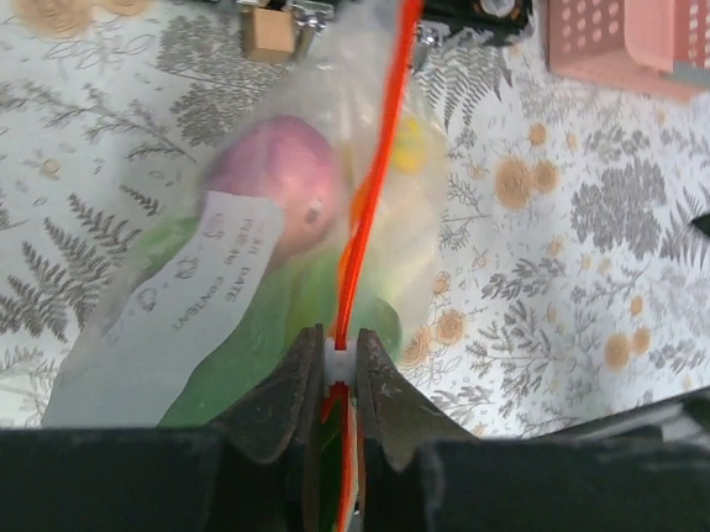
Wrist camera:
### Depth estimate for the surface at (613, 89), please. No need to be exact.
roughly 54 centimeters

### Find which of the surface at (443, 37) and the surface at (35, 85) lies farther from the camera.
the surface at (443, 37)

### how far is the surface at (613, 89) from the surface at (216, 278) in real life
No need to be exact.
roughly 51 centimeters

